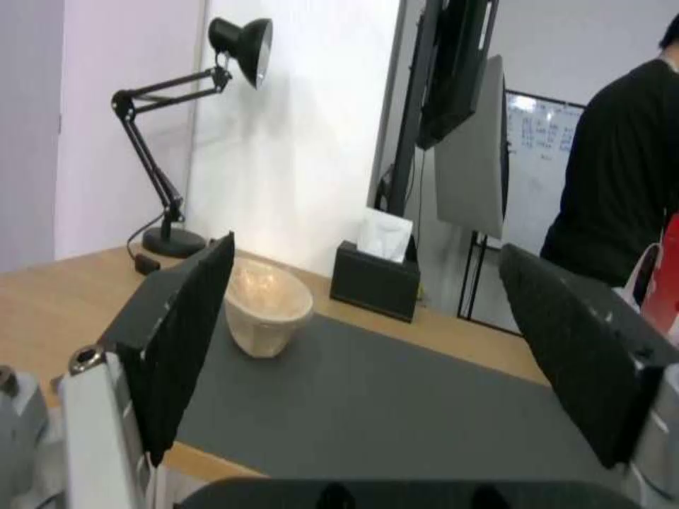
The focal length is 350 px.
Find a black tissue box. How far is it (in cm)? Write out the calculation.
Position in the image: (373, 283)
Edges: (333, 271), (418, 286)
Span in the image = sqrt((418 - 333)^2 + (286 - 271)^2) = 86 px
True span ≈ 19.3 cm
Depth = focal length * true span / span in the image = 350 * 19.3 / 86 = 78.5 cm
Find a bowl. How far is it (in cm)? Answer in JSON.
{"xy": [267, 302], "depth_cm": 58.6}
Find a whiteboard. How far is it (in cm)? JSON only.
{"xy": [541, 124], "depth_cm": 246.5}
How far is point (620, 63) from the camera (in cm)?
243.5
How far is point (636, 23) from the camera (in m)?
2.397
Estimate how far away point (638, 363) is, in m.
0.074
